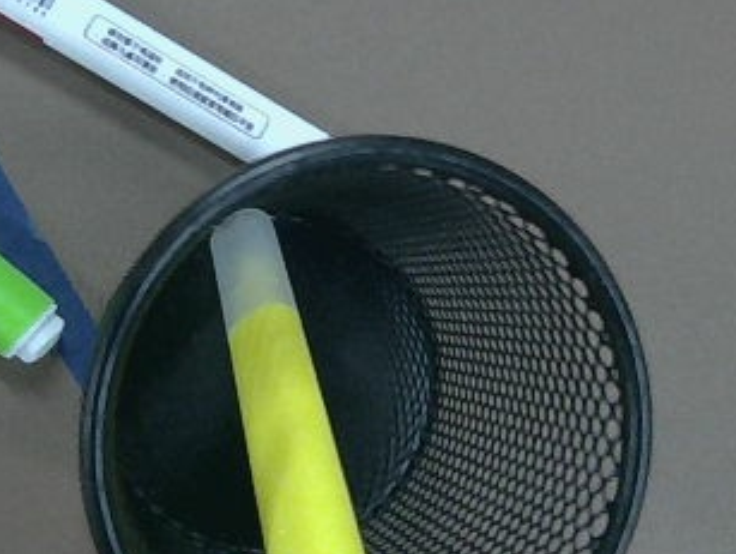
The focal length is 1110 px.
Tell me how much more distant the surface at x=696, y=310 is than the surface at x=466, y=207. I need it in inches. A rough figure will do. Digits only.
4
